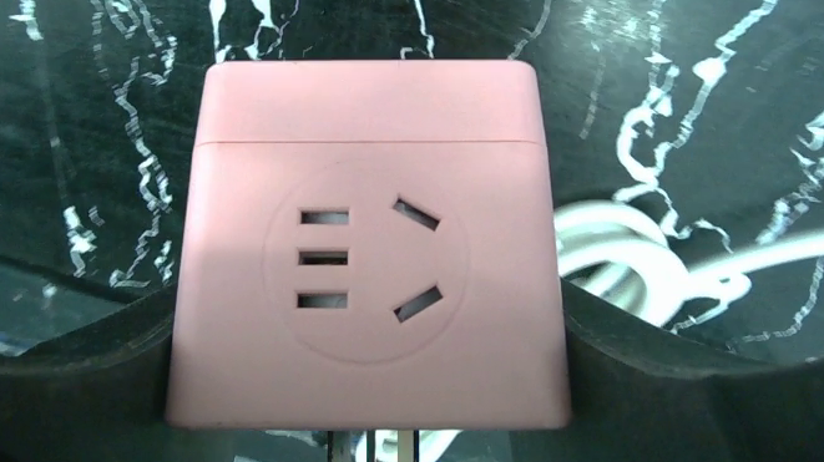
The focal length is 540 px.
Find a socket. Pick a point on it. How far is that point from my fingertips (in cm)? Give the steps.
Where the fingertips would meet: at (375, 246), depth ≈ 14.9 cm
Socket: at (368, 299), depth ≈ 7.9 cm
Ahead = object depth - fingertip depth = 7.9 - 14.9 = -7.0 cm
Right of the fingertips ≈ 0.0 cm
Down from the fingertips ≈ -0.1 cm
Distance = sqrt(ahead^2 + right^2 + down^2) = sqrt((-7.0)^2 + 0.0^2 + (-0.1)^2) = 7.0 cm
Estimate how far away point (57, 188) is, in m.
0.226
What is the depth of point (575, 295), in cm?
11.6
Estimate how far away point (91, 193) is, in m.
0.224
